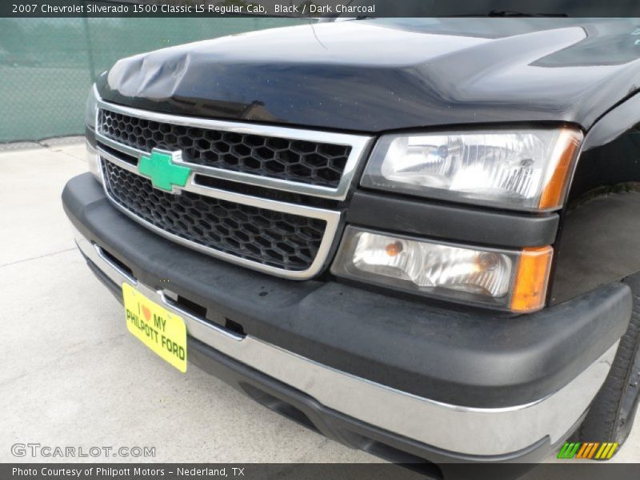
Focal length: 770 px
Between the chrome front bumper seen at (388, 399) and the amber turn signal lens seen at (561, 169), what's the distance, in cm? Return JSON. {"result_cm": 66.7}
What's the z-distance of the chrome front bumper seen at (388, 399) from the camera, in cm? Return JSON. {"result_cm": 180.4}
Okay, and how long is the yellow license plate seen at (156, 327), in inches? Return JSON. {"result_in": 13.0}
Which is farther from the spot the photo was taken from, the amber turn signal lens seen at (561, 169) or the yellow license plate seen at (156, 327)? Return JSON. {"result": "yellow license plate"}
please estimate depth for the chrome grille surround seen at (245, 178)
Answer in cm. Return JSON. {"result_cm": 206.8}
